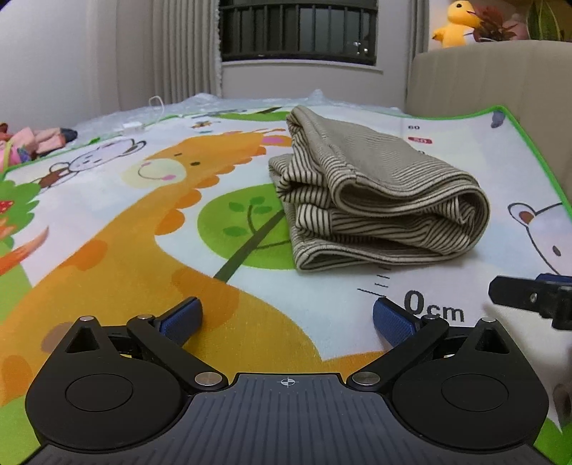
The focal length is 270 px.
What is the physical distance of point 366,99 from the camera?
1.837m

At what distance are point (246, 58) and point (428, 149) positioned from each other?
6.582 feet

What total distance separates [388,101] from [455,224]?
204.5 centimetres

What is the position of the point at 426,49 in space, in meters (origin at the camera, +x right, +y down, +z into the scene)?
(0.990, -1.329, 1.355)

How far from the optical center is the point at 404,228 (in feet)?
0.587

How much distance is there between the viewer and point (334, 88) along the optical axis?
1.839 metres

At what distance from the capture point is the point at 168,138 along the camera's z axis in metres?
0.487

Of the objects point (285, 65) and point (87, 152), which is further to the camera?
point (285, 65)

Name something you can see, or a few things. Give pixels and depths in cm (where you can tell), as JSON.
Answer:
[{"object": "beige padded wall", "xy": [501, 82]}, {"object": "cartoon play mat", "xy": [142, 221], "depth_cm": 22.3}, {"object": "yellow plush toy", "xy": [452, 24]}]

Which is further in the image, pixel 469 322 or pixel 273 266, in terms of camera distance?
pixel 273 266

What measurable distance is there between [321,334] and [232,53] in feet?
7.895

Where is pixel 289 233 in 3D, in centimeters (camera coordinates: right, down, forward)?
(0.2, -0.3, 22.0)

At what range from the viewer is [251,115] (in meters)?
0.687

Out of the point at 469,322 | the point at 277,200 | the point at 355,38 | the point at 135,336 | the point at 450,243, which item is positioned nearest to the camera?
the point at 135,336

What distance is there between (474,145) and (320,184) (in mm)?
485

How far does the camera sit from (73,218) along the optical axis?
0.235 m

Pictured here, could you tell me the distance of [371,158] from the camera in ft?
0.634

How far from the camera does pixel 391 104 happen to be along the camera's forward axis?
1.805 metres
